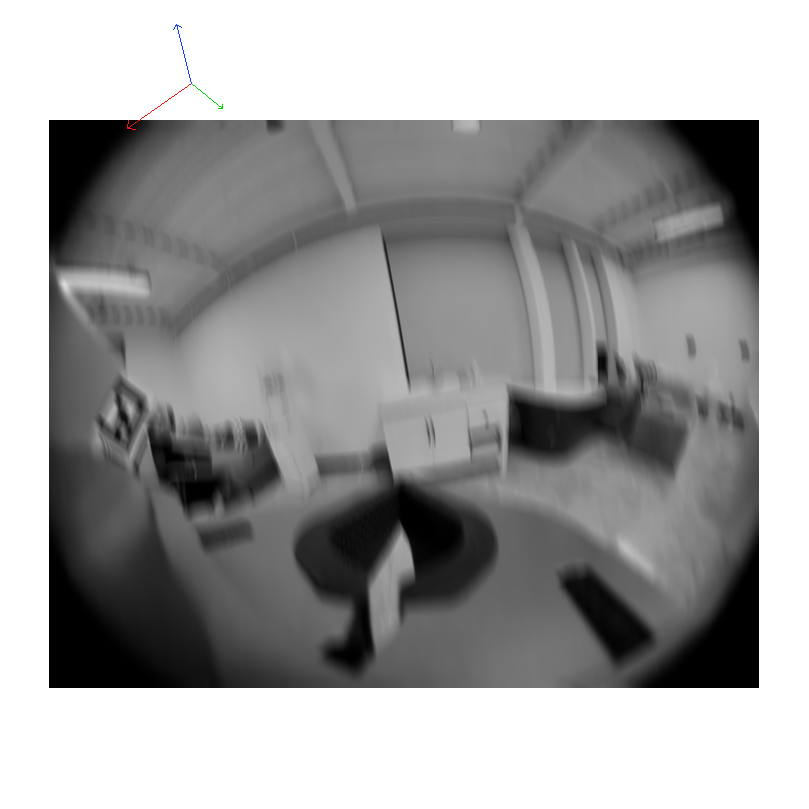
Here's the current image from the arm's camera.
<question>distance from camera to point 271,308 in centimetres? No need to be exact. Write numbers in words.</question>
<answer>One hundred fifty centimetres.</answer>
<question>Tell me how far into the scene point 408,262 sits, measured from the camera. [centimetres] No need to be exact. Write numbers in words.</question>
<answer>One hundred fifty-seven centimetres.</answer>
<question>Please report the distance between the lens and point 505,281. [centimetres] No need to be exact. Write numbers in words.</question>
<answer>One hundred fifty-nine centimetres.</answer>
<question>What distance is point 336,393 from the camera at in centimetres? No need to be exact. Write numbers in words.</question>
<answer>One hundred sixty-seven centimetres.</answer>
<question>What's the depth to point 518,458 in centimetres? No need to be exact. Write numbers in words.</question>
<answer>One hundred forty centimetres.</answer>
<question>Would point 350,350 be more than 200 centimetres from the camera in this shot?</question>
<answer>No.</answer>
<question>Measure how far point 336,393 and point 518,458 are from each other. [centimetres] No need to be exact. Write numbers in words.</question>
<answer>One hundred ninety-five centimetres.</answer>
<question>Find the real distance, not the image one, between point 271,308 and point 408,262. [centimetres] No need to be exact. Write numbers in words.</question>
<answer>One hundred sixty-six centimetres.</answer>
